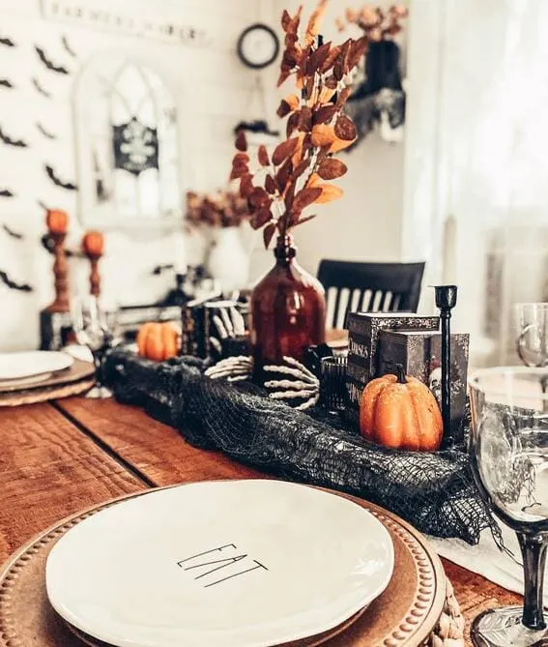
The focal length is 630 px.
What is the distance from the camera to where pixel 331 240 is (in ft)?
11.5

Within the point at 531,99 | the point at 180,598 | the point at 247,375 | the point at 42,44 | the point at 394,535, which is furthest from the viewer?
the point at 42,44

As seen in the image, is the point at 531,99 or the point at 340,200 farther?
the point at 340,200

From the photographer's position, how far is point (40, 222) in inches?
123

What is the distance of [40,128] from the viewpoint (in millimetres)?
3098

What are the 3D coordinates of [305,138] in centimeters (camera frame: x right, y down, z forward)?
(5, -29, 98)

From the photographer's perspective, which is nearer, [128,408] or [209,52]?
[128,408]

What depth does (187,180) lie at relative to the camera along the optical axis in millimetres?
3529

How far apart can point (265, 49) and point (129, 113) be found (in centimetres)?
93

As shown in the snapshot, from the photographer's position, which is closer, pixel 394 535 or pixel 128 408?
pixel 394 535

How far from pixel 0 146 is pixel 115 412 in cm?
232

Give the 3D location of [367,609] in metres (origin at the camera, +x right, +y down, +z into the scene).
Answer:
(0.07, 0.21, 0.47)

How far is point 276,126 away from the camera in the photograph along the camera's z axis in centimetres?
385

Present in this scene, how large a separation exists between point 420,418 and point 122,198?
2.88m

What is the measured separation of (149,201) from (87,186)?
13.7 inches

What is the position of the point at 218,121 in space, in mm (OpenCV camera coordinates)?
(-317, -1162, 3629)

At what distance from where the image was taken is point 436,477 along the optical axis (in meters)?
0.65

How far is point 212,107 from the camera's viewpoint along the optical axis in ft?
11.8

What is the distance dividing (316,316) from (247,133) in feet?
9.39

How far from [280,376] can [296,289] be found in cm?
15

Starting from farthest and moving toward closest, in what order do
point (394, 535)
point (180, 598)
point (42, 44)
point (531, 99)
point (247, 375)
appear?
point (42, 44)
point (531, 99)
point (247, 375)
point (394, 535)
point (180, 598)

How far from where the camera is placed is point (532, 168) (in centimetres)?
244

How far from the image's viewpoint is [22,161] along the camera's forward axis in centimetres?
306
